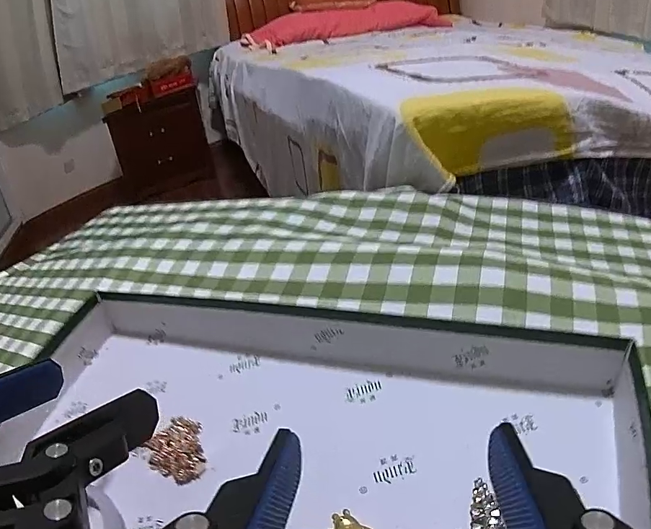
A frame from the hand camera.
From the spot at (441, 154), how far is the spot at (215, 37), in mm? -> 2049 mm
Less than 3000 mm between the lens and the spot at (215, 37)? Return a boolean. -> true
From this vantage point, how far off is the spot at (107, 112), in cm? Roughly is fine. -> 180 cm
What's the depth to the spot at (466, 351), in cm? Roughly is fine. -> 20 cm
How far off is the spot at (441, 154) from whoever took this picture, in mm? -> 432 mm
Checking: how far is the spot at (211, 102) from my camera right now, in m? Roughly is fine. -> 2.18 m
